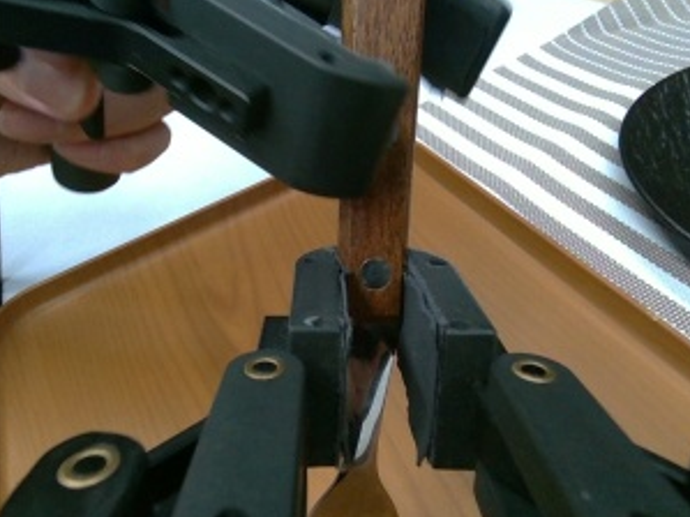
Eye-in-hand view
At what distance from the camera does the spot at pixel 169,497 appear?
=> 6.1 centimetres
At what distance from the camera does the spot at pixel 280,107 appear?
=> 7.2 centimetres
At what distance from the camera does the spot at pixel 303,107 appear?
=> 7.0 centimetres
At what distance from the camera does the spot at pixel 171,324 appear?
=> 24.6 centimetres
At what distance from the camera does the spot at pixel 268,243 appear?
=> 27.5 centimetres
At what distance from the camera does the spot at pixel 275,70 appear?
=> 7.0 centimetres
